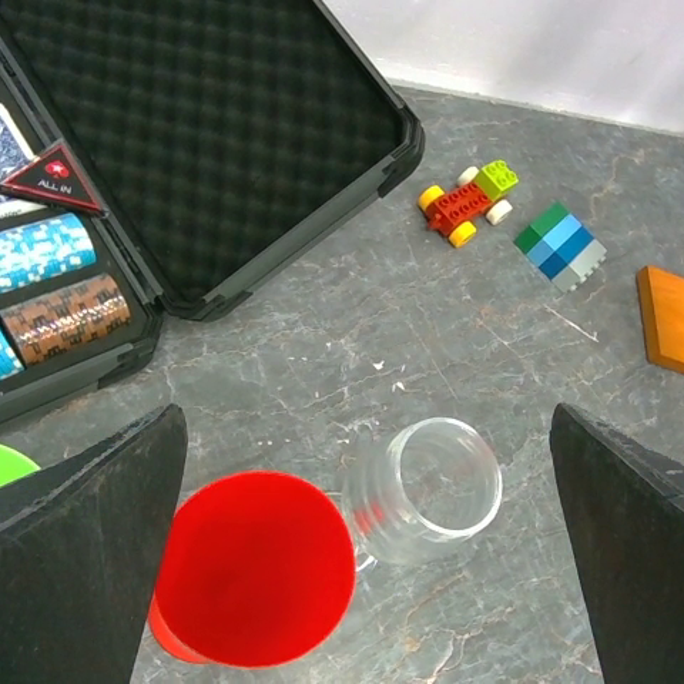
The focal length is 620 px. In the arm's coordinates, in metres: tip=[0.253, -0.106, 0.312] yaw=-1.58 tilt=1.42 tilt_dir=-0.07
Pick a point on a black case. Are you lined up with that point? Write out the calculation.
Black case: pixel (234, 121)
Going straight down, the gripper lands at: (245, 553)
Offset right in the image ≈ -0.036 m
Offset up in the image ≈ 0.298 m
Image right, in the arm's axes = (cos(yaw), sin(yaw)) = (cos(-1.58), sin(-1.58)) = (-0.009, -1.000)
Image up, in the arm's axes = (-sin(yaw), cos(yaw)) = (1.000, -0.009)
Move = offset right × image right + offset up × image up = -0.036 × (-0.009, -1.000) + 0.298 × (1.000, -0.009) = (0.298, 0.033) m
New position = tip + move = (0.253, -0.106) + (0.298, 0.033) = (0.551, -0.073) m
Distance to move = √(0.298² + 0.033²) = 0.300 m
Lined up (within 0.02 m)? 0.300 ≥ 0.02, so no
